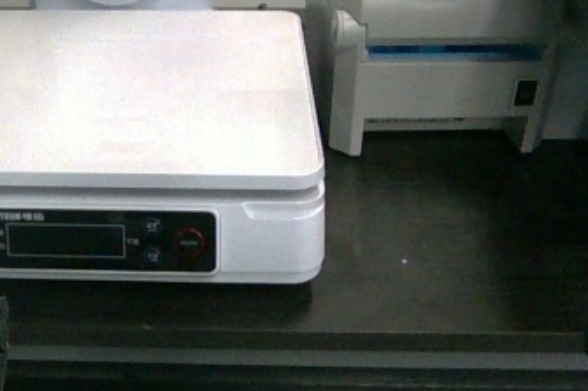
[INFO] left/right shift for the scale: Left by 0.018 meters.
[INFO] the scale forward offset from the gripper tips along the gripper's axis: 0.254 meters.
